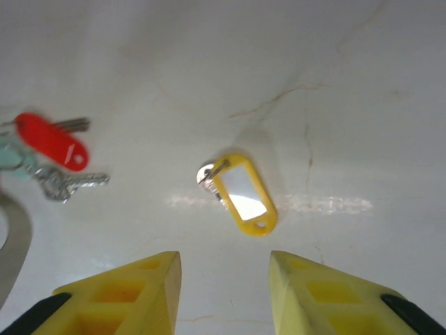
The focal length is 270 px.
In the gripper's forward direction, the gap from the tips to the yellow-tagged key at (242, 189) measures 5 centimetres.
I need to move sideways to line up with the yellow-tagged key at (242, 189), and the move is 1 centimetre right.
